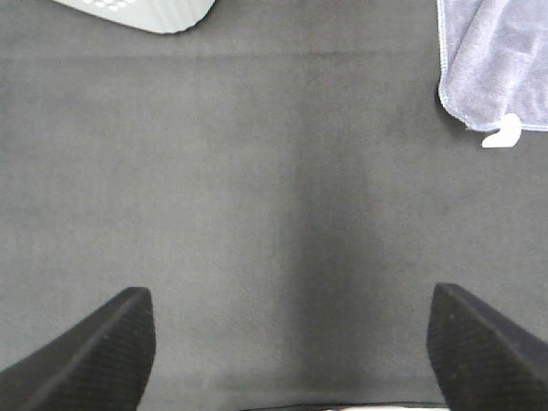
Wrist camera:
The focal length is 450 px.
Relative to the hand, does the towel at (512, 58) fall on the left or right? Right
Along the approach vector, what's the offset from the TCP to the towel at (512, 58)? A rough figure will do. Approx. 0.28m
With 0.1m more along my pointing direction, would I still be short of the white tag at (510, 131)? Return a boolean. True
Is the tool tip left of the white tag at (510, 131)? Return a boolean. True
